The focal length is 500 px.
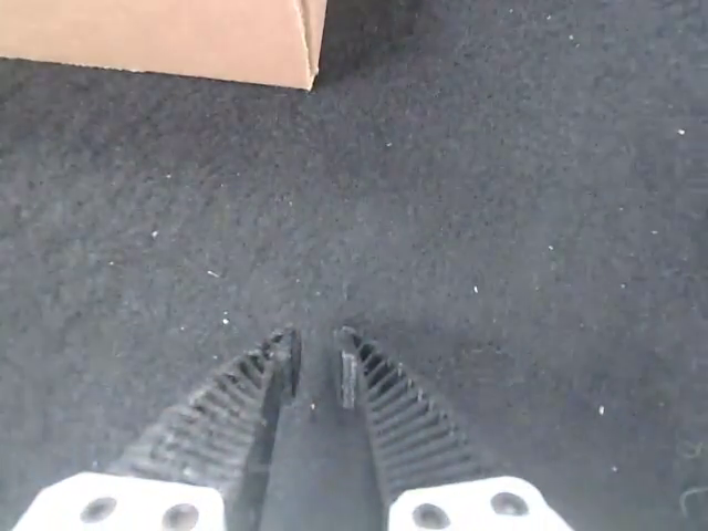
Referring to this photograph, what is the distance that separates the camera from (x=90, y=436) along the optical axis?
15.3 centimetres

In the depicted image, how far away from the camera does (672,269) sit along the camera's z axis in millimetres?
151

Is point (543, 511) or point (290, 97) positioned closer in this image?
point (543, 511)

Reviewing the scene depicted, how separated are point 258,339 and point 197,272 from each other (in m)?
0.030

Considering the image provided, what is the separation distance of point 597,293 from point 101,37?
6.75 inches

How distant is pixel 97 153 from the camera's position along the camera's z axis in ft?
0.546

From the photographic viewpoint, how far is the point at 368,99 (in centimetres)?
16.5

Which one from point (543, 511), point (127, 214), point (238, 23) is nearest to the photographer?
point (543, 511)

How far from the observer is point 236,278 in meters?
0.158

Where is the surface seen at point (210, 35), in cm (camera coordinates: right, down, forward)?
(-4.0, -6.6, 14.8)

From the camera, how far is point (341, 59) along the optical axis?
0.168 meters

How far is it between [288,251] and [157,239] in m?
0.042

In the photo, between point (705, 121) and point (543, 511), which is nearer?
point (543, 511)

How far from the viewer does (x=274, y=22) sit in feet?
0.454

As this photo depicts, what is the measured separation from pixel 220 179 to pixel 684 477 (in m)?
0.164

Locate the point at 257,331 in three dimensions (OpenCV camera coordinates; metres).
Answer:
(-0.027, 0.022, 0.151)

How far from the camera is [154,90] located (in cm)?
16.9

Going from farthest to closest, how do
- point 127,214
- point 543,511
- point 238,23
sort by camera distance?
point 127,214, point 238,23, point 543,511

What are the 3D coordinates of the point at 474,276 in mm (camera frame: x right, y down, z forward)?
(39, 5, 154)

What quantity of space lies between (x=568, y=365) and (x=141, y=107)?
0.158 metres

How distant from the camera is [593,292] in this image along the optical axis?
15.1cm

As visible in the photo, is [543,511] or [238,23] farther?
[238,23]

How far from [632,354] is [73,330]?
170mm
